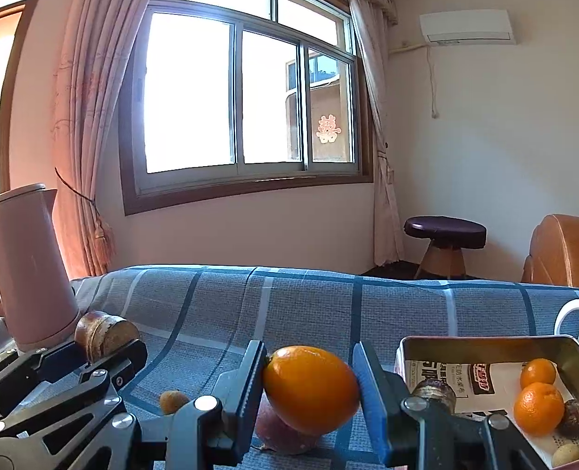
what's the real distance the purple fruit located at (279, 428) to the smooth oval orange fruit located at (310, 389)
3.5 inches

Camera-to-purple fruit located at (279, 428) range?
5.8 inches

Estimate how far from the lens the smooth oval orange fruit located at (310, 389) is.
3.6 inches

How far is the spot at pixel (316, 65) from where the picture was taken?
71.9 inches

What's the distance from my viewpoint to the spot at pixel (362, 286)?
12.2 inches

